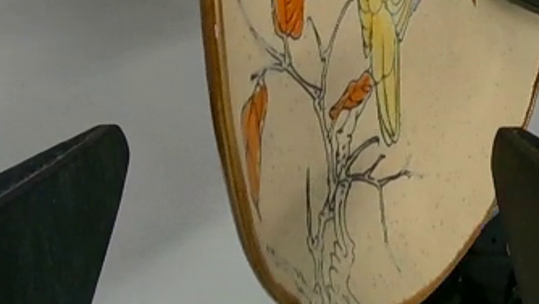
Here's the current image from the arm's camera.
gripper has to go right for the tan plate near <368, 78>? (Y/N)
Y

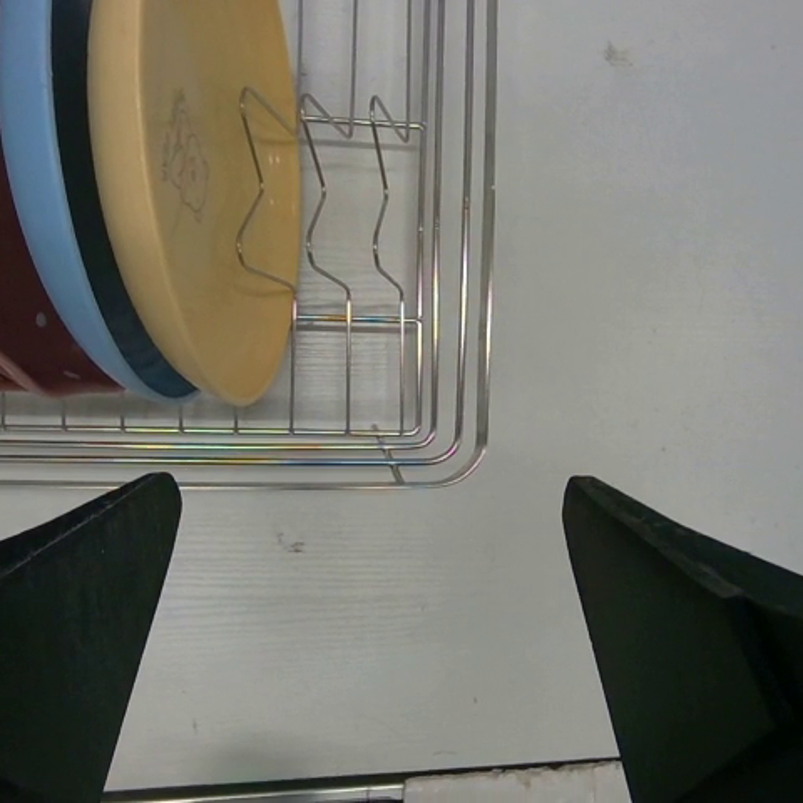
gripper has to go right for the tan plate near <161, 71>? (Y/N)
N

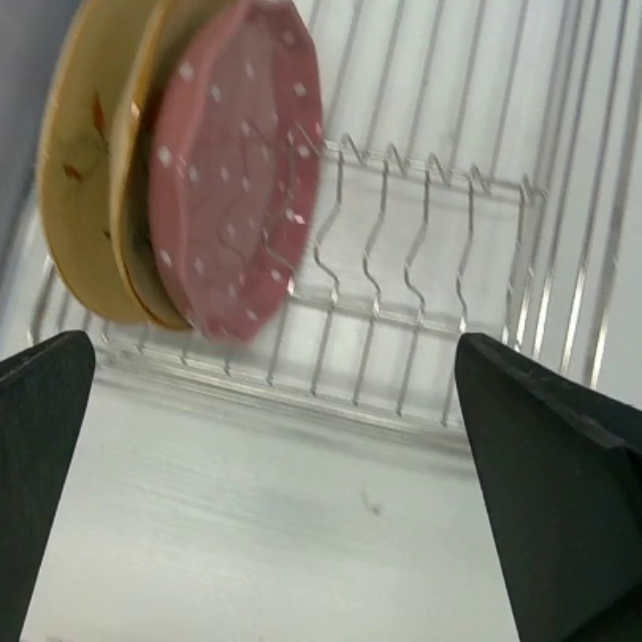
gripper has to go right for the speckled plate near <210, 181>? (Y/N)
N

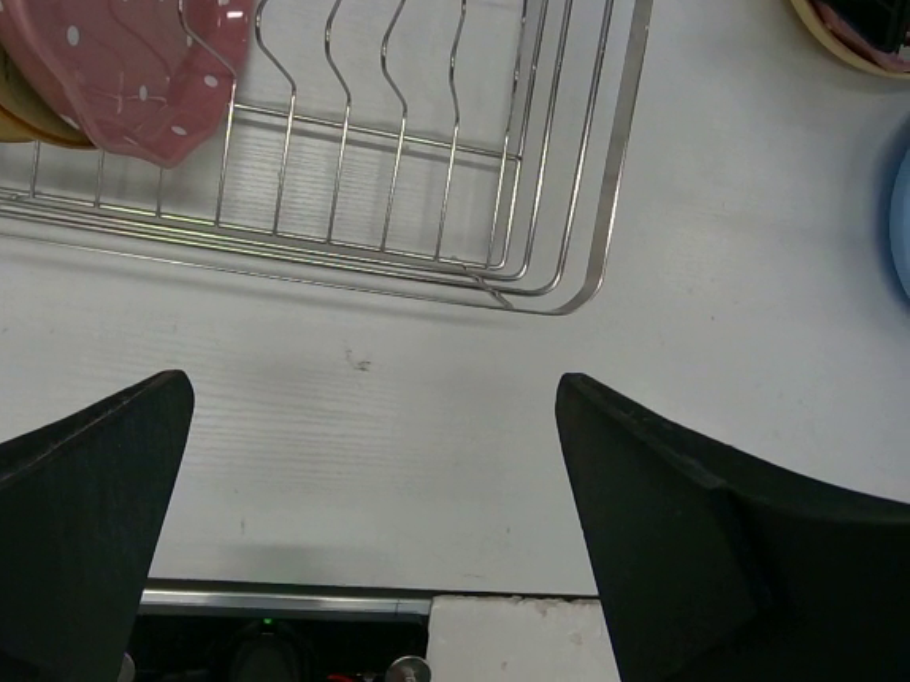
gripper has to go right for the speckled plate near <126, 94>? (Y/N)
N

